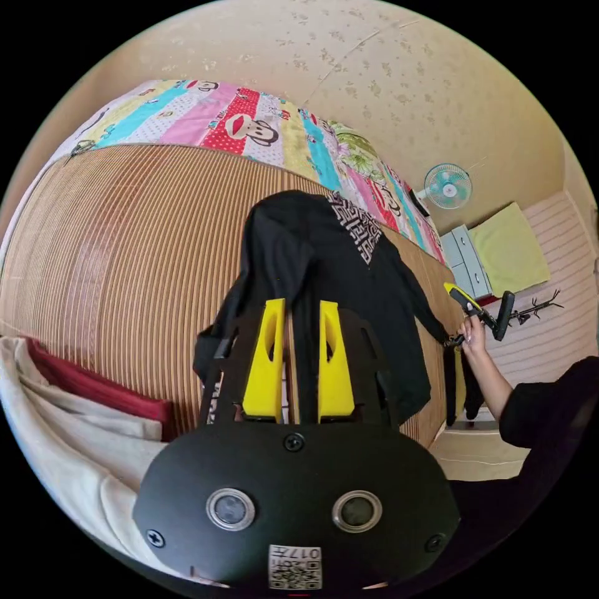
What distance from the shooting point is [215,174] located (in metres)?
0.250

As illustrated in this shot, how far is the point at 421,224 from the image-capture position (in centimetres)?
85.1

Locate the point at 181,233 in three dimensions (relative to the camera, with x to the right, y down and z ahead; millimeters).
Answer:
(-172, -102, 202)

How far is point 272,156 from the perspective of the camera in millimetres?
342

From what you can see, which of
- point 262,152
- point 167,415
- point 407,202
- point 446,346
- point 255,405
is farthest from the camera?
point 407,202

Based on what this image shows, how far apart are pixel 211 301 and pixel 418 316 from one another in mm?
554

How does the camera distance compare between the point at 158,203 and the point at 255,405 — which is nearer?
the point at 255,405

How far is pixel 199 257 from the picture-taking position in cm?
21.1

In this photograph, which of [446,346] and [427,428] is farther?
[446,346]

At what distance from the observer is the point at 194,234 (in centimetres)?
21.2

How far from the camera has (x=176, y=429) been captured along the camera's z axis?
14.2 centimetres

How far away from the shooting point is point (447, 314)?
0.691 meters

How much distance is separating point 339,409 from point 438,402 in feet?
2.341

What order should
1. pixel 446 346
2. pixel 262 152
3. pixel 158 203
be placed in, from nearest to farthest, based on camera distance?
pixel 158 203 < pixel 262 152 < pixel 446 346

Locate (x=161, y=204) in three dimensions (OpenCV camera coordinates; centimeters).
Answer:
(-21.7, -15.4, 19.1)

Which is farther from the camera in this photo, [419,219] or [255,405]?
[419,219]

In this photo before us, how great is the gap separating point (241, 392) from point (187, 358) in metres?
0.158

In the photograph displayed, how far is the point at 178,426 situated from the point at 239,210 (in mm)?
323

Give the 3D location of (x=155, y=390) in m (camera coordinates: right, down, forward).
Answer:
(-0.169, 0.097, 0.144)

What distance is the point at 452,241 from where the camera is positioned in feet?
4.974

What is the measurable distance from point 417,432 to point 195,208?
0.738 meters

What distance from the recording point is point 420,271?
617 millimetres

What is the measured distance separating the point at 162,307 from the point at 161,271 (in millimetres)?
48
